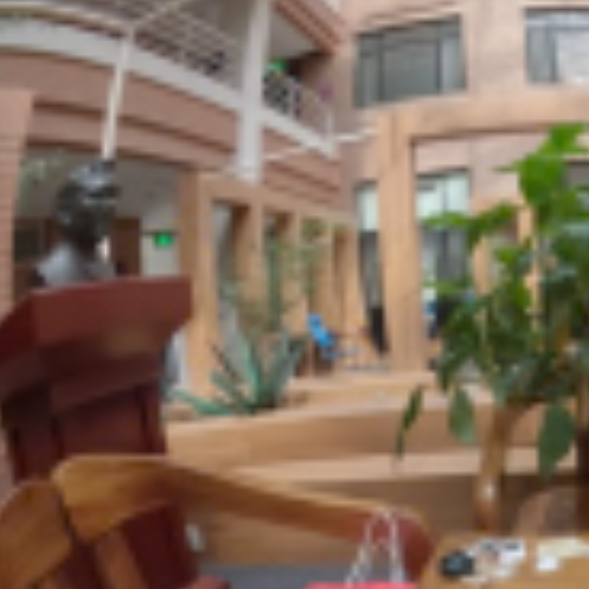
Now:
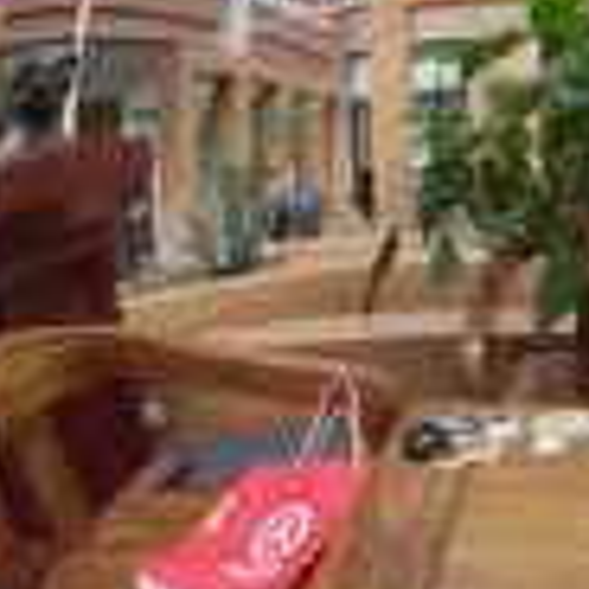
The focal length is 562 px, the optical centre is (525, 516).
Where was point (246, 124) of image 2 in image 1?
[261, 255]
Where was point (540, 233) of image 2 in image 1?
[539, 387]
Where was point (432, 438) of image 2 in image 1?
[460, 563]
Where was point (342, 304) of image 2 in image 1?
[367, 445]
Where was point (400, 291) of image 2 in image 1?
[421, 436]
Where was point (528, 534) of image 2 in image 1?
out of view
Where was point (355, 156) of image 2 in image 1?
[365, 291]
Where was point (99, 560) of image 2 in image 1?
out of view
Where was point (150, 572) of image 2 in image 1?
out of view
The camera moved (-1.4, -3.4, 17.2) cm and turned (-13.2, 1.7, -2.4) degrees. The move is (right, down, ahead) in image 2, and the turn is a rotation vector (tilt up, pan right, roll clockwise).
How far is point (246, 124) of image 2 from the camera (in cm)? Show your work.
Same point in image 1: (261, 255)
Lens distortion: too large to triangulate
Estimated depth ≈ 429.5 cm
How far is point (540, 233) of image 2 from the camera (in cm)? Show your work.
Same point in image 1: (539, 387)
Lens distortion: too large to triangulate
Estimated depth ≈ 89.4 cm
